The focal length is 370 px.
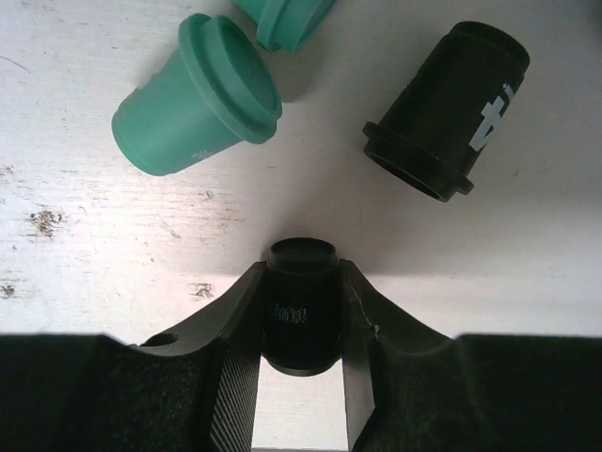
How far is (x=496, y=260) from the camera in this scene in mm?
151

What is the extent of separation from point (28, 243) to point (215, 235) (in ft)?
0.248

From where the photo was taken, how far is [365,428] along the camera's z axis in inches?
2.85

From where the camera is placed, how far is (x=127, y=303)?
0.161 m

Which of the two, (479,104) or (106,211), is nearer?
(479,104)

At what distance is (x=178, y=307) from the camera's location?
16.2cm

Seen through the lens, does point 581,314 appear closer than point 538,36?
No

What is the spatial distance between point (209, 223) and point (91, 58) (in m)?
0.066

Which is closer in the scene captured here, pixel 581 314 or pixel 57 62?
pixel 57 62

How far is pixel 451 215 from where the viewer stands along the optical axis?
142mm

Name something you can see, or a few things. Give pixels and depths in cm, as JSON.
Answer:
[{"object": "teal capsule", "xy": [196, 96], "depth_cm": 9.2}, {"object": "black capsule", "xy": [301, 306], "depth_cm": 12.8}]

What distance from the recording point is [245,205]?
0.140 meters

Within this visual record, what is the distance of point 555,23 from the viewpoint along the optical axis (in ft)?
0.367

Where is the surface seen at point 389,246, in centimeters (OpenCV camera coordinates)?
(3.5, 0.7, 14.8)

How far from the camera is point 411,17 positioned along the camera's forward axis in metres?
0.111

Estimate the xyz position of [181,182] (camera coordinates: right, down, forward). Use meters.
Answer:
(-0.045, -0.017, 0.135)

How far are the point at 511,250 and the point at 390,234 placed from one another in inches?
1.99

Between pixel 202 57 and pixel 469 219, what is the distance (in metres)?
0.111
